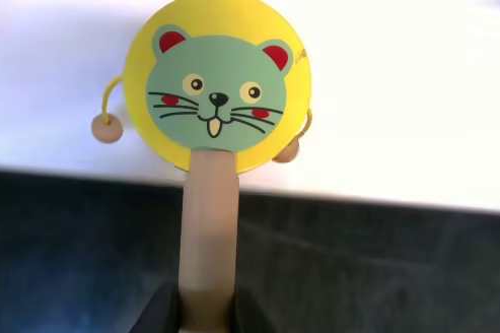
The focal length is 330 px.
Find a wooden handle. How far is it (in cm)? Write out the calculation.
Position in the image: (210, 206)
Opposite edges: (179, 257), (235, 259)
Size in pixels = sqrt((235 - 179)^2 + (259 - 257)^2) = 56 px
Real size: about 1.5 cm
Depth = focal length * real size / size in pixels = 330 * 1.5 / 56 = 8.8 cm
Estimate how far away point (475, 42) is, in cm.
21.1
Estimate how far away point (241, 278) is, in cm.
24.7
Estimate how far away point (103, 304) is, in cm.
22.5
